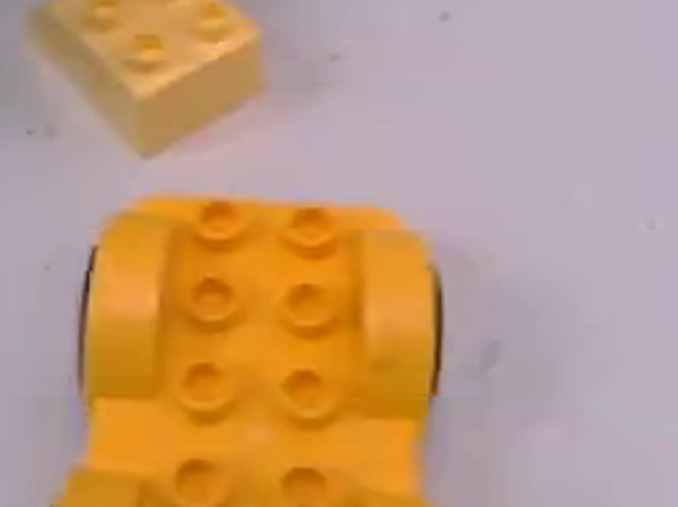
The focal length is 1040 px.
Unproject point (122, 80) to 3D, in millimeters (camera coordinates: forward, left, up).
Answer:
(204, 44, 35)

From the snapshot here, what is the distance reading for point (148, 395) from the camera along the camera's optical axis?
162 mm

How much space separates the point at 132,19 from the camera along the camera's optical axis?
21.3cm

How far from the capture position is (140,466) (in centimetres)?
15.7

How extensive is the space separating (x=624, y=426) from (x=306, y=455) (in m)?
0.064

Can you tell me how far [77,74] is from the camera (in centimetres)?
22.3

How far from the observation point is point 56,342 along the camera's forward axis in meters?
0.191

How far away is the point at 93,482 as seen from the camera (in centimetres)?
14.8

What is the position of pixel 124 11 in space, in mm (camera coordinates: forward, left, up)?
(214, 46, 52)

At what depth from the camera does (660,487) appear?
7.41 inches

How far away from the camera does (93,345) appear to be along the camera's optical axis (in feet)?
0.525

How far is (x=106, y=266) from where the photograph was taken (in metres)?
0.164

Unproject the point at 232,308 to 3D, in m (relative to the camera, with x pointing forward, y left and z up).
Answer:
(0.171, 0.018, -0.009)

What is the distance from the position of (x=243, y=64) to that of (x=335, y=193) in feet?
0.111

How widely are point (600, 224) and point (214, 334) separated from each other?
3.56 inches
